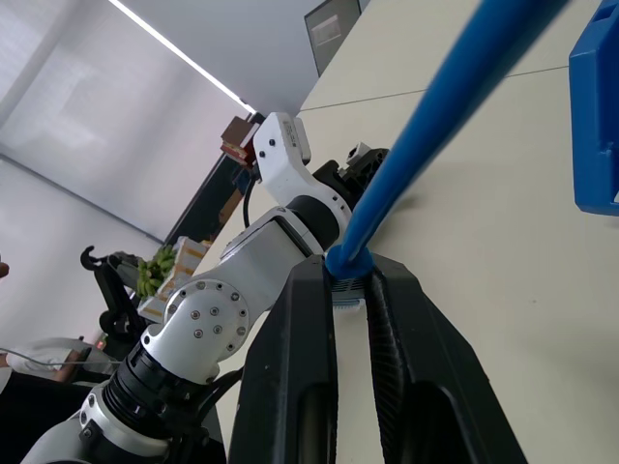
1. How far from the camera would you say pixel <152, 350> is in m?
Measured from the camera, pixel <152, 350> is 0.229 m away.
2. Pixel <152, 350> from pixel <397, 358>, distance in m?
A straight line from pixel <152, 350> to pixel <397, 358> would be 0.204 m long.
3. between pixel <179, 437> and pixel <484, 91> which is further from camera
For pixel <179, 437> versus pixel <484, 91>, the deeper object is pixel <179, 437>.
4. What's the camera depth reading for pixel <362, 275> in m?
The distance between the lens and pixel <362, 275> is 0.085 m.
